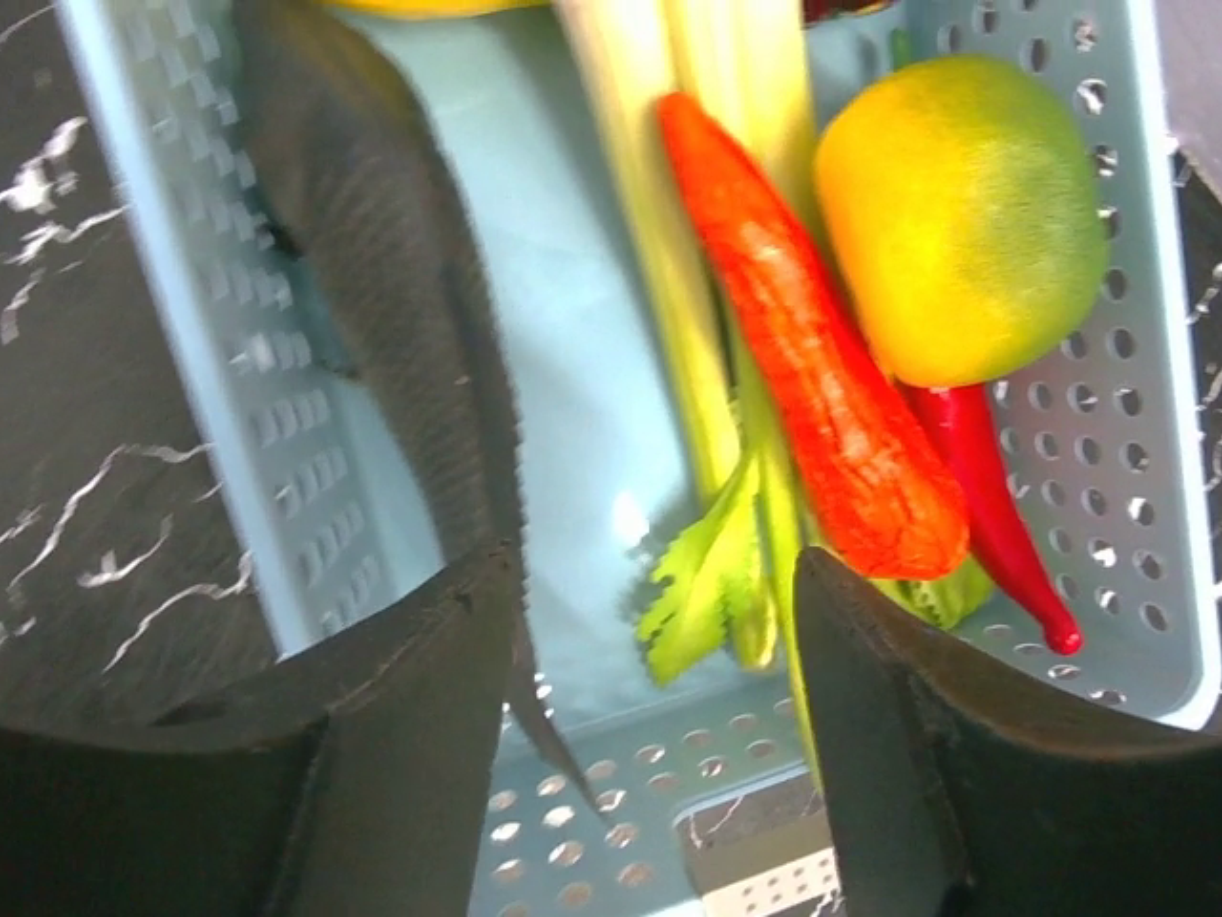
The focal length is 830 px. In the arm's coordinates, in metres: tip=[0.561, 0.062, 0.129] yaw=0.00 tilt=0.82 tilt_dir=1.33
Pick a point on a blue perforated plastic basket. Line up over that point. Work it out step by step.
Blue perforated plastic basket: pixel (1098, 405)
Where the gripper would land: (574, 497)
Error right in the image: about 0.131 m
Error up in the image: about 0.027 m
Image right, in the arm's axes = (cos(yaw), sin(yaw)) = (cos(0.00), sin(0.00)) = (1.000, 0.000)
Image up, in the arm's axes = (-sin(yaw), cos(yaw)) = (0.000, 1.000)
Move = error right * image right + error up * image up = 0.131 * (1.000, 0.000) + 0.027 * (0.000, 1.000) = (0.131, 0.027) m
New position = tip + move = (0.561, 0.062) + (0.131, 0.027) = (0.692, 0.089) m
Distance to move = sqrt(0.131^2 + 0.027^2) = 0.134 m
Lined up before moving (within 0.02 m)? 0.134 >= 0.02, so no
